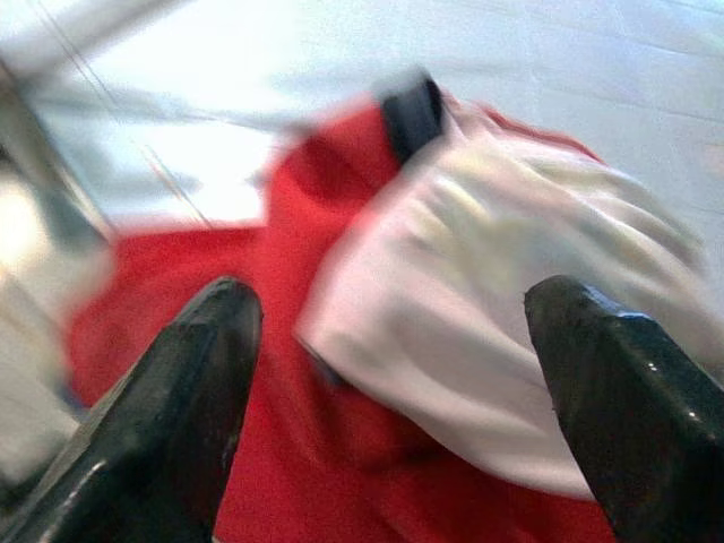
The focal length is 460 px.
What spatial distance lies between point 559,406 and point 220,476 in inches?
2.49

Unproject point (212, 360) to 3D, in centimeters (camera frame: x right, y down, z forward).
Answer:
(-2.3, 1.4, 7.0)

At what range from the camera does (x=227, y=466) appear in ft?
0.253

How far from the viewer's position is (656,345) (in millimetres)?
69

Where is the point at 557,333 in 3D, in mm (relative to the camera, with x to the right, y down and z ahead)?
(38, 13, 90)

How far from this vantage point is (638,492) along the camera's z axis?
0.066 m

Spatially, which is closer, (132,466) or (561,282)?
(132,466)

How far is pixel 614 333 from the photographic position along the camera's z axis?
7.3cm

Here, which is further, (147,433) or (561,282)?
(561,282)

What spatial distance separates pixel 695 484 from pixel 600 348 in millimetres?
22

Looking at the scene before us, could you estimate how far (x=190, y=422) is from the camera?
62 mm

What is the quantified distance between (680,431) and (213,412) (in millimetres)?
64

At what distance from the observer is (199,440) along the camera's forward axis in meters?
0.065

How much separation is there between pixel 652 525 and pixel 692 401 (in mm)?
19

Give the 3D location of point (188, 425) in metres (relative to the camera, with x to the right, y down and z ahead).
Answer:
(-0.024, 0.022, 0.062)

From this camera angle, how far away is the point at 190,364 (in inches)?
2.62

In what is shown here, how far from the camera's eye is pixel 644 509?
0.213ft

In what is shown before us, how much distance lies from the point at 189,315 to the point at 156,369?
0.014 m

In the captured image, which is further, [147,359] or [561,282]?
[561,282]

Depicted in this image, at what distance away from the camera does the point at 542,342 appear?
0.097 meters
